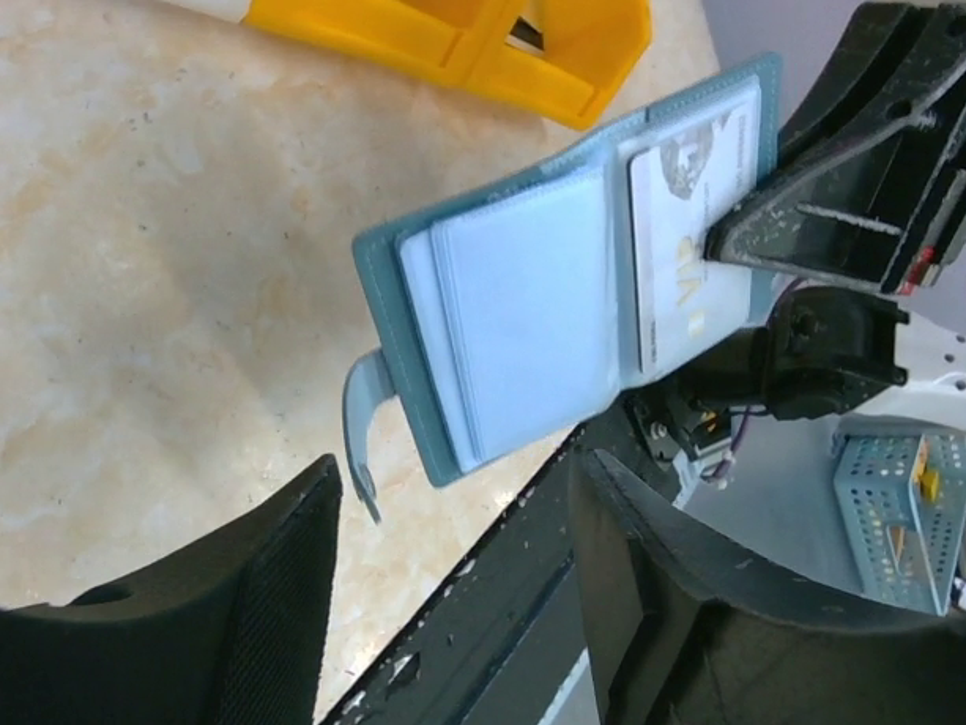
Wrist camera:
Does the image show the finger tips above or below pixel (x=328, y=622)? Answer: above
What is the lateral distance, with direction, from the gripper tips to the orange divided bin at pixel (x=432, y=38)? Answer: 1.6 centimeters left
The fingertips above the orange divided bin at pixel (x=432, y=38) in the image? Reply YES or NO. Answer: NO
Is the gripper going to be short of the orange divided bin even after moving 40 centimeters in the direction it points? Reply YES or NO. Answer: NO
